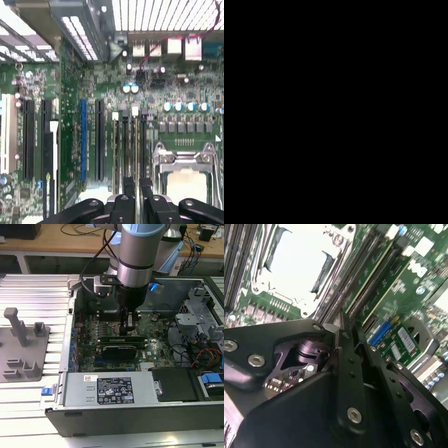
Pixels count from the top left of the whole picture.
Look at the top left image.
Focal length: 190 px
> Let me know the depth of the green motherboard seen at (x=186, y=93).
Close to 8.1 in.
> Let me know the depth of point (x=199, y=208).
Close to 3.8 in.
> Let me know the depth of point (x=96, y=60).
Close to 8.2 in.
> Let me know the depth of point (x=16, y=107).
Close to 8.5 in.
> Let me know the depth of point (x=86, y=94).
Close to 8.5 in.
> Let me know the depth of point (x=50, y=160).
Close to 5.7 in.
